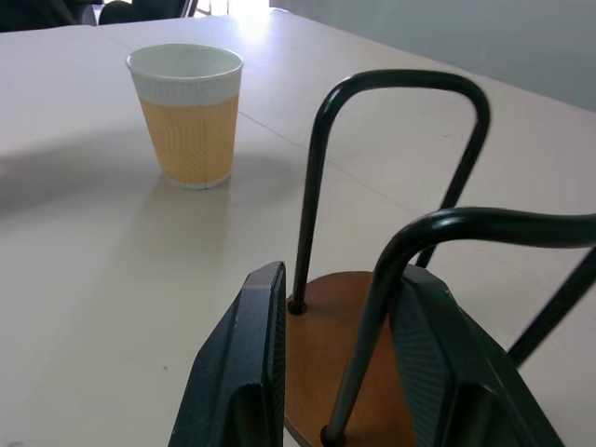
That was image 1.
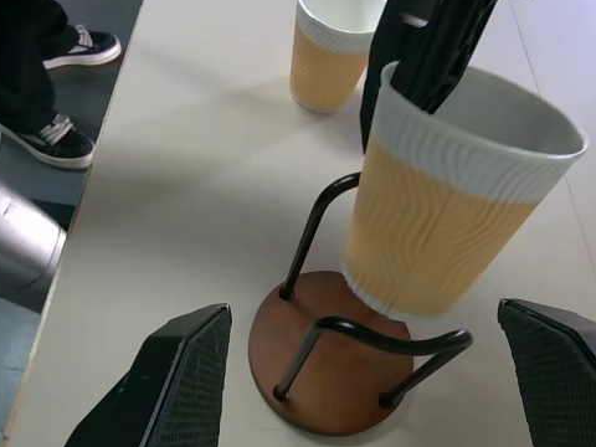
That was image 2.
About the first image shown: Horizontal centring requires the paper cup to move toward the right.
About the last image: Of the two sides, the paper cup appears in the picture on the right.
